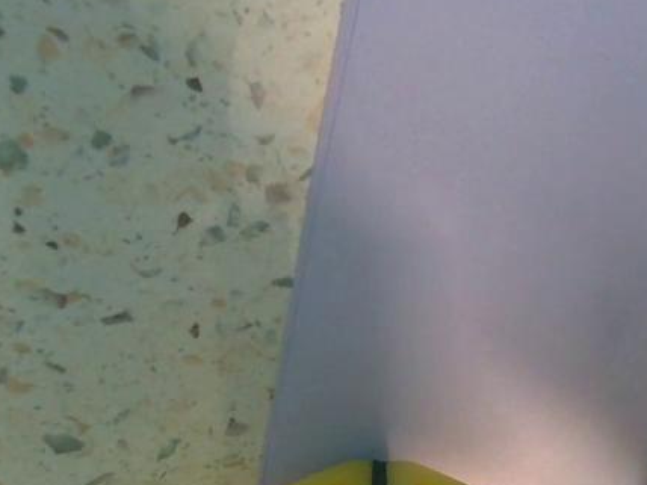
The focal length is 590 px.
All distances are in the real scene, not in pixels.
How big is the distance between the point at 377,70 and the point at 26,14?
0.038 metres

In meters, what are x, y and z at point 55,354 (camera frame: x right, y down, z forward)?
(-0.031, 0.013, 0.071)

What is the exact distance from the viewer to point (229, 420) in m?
0.081

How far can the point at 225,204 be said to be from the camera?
73 millimetres

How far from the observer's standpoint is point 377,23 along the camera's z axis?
7.3 centimetres

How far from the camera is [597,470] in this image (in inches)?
4.25

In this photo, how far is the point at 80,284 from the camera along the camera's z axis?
0.229 ft

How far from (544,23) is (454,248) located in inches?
1.30

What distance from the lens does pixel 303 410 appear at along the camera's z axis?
8.4 cm

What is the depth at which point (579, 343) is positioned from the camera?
0.097m

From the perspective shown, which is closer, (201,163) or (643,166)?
(201,163)

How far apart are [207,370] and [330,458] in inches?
0.97

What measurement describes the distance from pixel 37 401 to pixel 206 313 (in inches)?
0.87

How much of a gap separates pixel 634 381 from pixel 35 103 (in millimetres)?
105

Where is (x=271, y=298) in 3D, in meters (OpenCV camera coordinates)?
(-0.007, 0.007, 0.078)

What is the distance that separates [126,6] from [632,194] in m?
0.078

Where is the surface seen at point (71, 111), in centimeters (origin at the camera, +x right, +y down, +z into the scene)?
(-2.6, -1.4, 6.5)

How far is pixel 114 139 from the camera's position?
67mm

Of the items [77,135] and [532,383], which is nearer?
[77,135]

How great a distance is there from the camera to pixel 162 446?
0.078m

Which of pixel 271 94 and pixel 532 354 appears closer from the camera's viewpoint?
pixel 271 94
